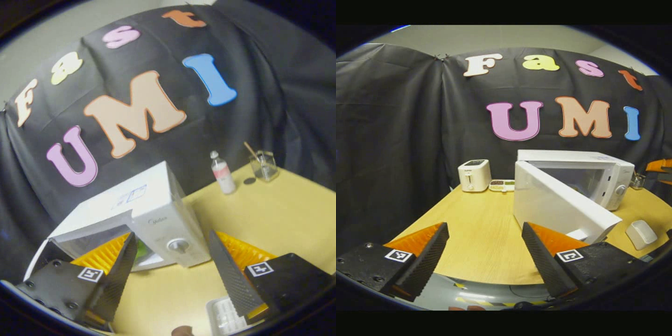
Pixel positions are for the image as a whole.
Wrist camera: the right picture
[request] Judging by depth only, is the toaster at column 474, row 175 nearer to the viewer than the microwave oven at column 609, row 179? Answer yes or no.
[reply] No
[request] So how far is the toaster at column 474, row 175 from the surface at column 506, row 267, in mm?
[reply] 507
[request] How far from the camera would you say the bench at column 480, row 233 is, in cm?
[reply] 42.5
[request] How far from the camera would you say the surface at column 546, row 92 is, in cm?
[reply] 72.4
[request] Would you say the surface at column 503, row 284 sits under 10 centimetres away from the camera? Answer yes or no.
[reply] No
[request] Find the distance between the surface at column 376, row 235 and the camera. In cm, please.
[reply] 46.1
